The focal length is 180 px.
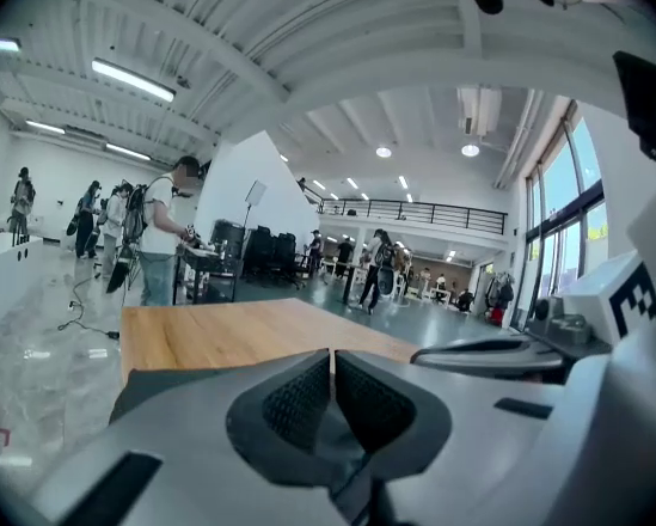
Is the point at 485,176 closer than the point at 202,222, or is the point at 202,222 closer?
the point at 202,222

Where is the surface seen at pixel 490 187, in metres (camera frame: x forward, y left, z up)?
(4.550, -5.474, 2.553)

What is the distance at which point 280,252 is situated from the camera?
3.993 metres

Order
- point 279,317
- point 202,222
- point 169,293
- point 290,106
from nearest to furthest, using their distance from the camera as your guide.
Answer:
point 279,317
point 169,293
point 290,106
point 202,222

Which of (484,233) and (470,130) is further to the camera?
(484,233)

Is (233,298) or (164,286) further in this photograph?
(233,298)

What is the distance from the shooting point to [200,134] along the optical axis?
8.019 ft

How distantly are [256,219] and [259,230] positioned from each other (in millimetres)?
560

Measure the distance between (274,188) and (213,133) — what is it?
1.940 metres

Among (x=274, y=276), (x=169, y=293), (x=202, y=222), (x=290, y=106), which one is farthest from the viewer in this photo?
(x=274, y=276)

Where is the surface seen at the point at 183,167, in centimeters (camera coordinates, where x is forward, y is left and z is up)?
(113.3, 117.8, 76.9)

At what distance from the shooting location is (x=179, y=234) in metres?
1.168

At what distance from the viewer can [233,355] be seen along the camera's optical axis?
0.469 metres

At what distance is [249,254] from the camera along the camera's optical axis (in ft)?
11.663

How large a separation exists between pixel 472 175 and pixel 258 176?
260.82 inches

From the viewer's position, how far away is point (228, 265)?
1.756 meters

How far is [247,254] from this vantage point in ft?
11.741

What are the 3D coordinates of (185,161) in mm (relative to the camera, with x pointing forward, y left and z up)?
(1143, 1176, 829)

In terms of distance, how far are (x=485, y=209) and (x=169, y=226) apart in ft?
24.492

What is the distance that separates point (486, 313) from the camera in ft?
13.394

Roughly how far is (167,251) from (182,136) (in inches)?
137.04

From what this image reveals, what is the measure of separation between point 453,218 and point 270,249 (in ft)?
19.006

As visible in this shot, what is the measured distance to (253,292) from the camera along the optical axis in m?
2.931
